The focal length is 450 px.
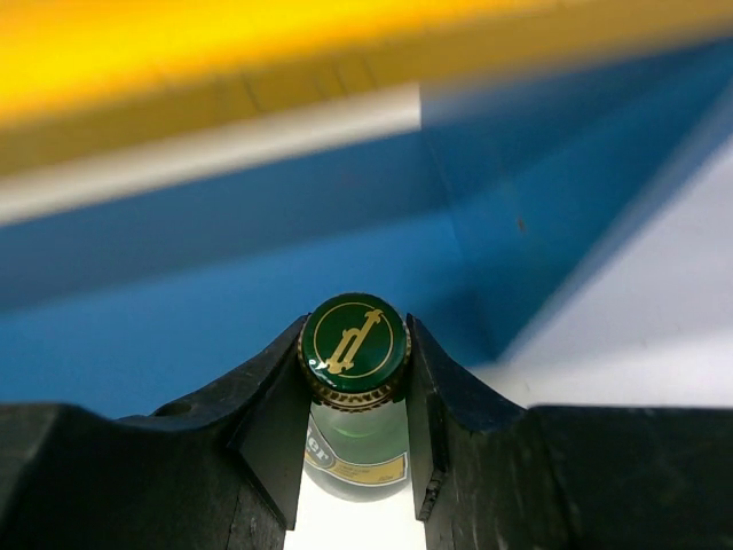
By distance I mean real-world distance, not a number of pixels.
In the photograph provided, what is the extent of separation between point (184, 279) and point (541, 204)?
253 mm

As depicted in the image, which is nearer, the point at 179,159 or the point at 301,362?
the point at 301,362

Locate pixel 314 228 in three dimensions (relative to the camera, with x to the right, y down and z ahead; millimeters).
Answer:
(-46, -32, 333)

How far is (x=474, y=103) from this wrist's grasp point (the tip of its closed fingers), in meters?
0.139

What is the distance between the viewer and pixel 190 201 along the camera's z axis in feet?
1.145

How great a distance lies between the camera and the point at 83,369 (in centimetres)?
30.5

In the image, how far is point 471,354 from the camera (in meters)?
0.295

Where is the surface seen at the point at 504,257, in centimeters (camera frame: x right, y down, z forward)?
(6.6, -0.8, 23.2)

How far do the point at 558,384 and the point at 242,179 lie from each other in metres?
0.274

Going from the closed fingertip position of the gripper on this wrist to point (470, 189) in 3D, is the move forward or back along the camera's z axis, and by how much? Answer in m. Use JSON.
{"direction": "forward", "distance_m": 0.116}

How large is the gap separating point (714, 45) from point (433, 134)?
0.247 m

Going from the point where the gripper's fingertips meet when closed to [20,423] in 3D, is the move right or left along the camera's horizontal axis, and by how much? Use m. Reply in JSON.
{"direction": "left", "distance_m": 0.021}

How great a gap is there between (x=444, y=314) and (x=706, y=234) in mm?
204

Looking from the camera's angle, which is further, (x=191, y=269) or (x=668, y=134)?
(x=191, y=269)

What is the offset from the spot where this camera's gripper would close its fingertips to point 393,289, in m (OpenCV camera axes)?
(0.017, -0.007, 0.163)

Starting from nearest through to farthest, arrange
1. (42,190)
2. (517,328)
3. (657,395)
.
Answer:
(517,328), (657,395), (42,190)

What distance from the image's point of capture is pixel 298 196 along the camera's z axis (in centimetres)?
34.4

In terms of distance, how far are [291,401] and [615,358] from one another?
28.0 cm

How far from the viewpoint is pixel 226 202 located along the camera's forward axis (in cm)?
34.6

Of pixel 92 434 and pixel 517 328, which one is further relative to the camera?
pixel 517 328

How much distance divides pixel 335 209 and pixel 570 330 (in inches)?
7.39

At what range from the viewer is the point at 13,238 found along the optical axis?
1.139ft

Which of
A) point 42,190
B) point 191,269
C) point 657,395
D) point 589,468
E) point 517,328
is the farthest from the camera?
point 42,190

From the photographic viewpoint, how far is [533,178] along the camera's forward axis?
0.178 m

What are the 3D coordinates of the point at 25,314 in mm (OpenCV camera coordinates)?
(-253, 30, 322)

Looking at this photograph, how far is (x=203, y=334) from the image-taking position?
0.309 m

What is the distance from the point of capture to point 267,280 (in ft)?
1.052
